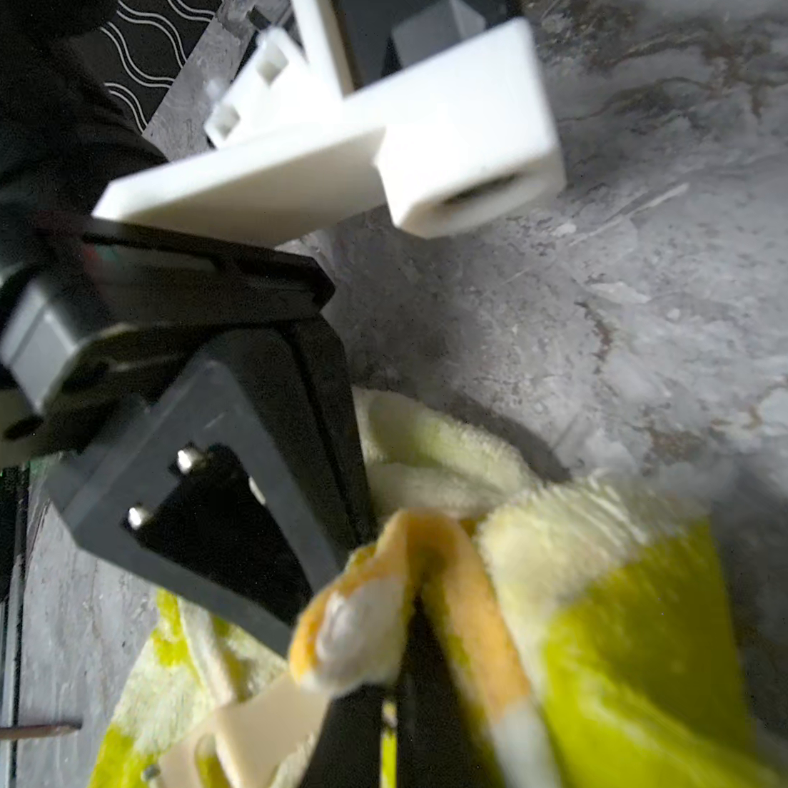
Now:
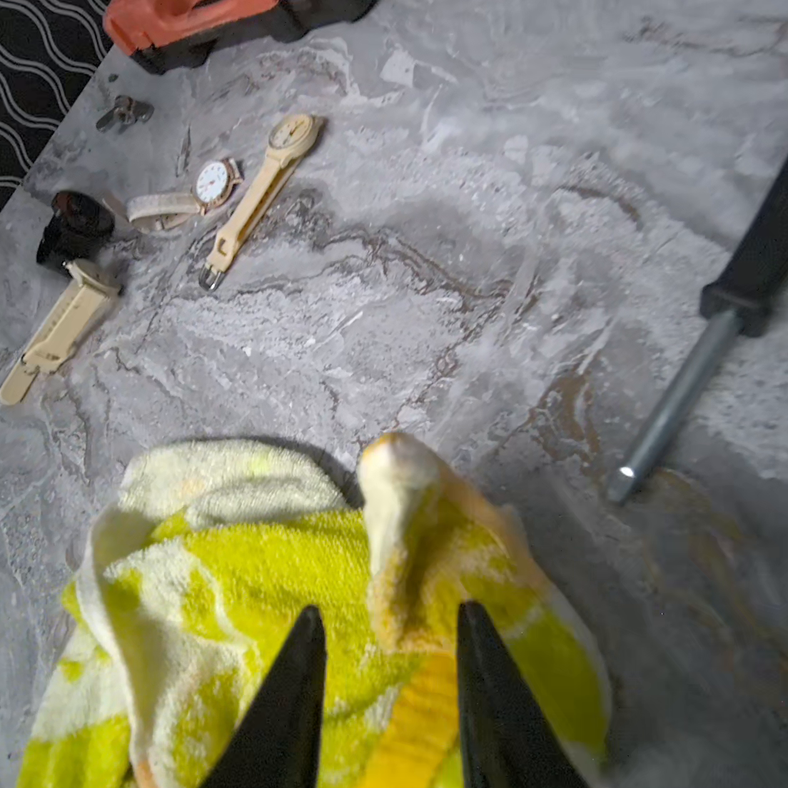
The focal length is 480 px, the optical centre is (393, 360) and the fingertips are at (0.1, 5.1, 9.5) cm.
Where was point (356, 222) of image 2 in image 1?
[691, 16]
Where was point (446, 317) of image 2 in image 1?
out of view
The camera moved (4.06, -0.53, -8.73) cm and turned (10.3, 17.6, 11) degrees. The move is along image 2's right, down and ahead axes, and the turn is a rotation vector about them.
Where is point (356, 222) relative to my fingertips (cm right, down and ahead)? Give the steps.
Same point in image 1: (691, 16)
Lens distortion: small
Corrected for the turn = (691, 16) rotated by (-10.3, -17.6, -11) degrees = (449, 132)
Disparity in x = 449 - 356 = 93 px
Pixels from centre = 449 - 393 = 56 px
Depth = (focal length × move right - pixels from centre × move ahead) / disparity = (480 × 4.06 - 56 × (-8.73)) / 93 = (1948.8 - (-488.88)) / 93 = 2437.68 / 93 = 26.2 cm
Right of the camera ≈ -2.0 cm
Down from the camera ≈ -7.0 cm
From the fingertips = (right, down, depth) - fingertips = (-2.0, -7.0, 26.2) - (0.1, 5.1, 9.5) = (-2.1, -12.1, 16.7) cm
Would the fingertips close on that exact spot? no
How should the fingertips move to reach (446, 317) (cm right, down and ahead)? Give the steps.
Same point in image 1: out of view, so can't triangulate
Depth ≈ 20.5 cm
Right of the camera = (x - centre x) × depth / focal length = (446 - 393) × 20.5 / 480 = 2.3 cm
Down from the camera = (y - centre y) × depth / focal length = (317 - 360) × 20.5 / 480 = -1.8 cm
From the fingertips = (right, down, depth) - fingertips = (2.3, -1.8, 20.5) - (0.1, 5.1, 9.5) = (2.2, -6.9, 11.0) cm
Would the fingertips close on that exact spot? no
